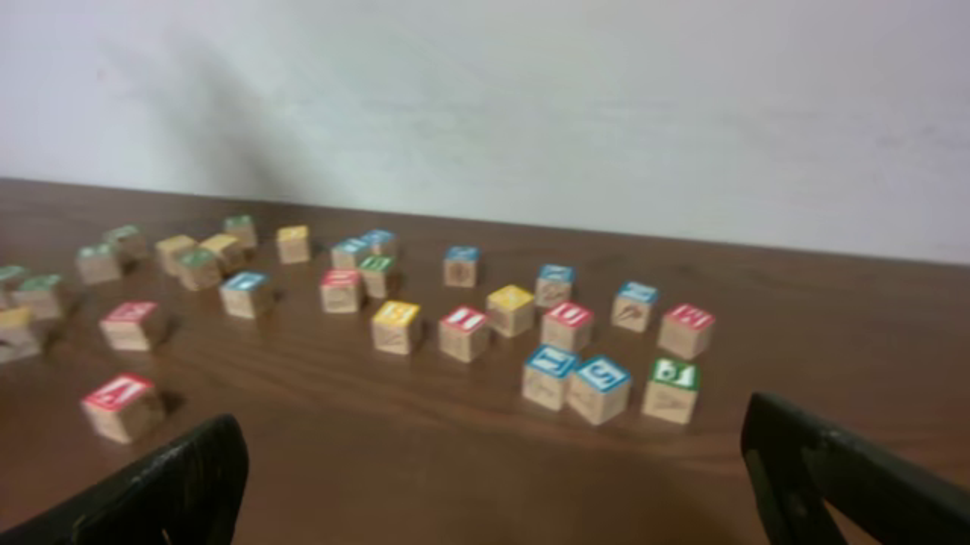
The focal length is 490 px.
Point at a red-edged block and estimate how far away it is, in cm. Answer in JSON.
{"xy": [567, 320], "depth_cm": 39.5}
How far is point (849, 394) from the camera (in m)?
0.365
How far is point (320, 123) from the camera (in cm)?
63.6
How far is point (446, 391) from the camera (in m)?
0.368
